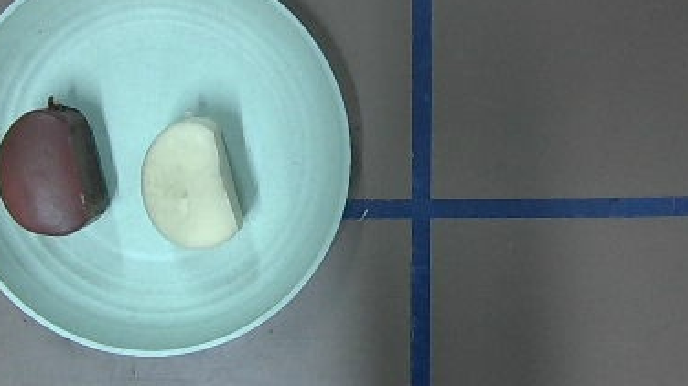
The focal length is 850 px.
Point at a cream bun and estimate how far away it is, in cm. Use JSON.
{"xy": [193, 182], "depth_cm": 40.2}
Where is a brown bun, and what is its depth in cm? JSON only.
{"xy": [48, 171], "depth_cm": 40.4}
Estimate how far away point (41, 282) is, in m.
0.436
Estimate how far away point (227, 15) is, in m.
0.432
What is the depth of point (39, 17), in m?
0.426
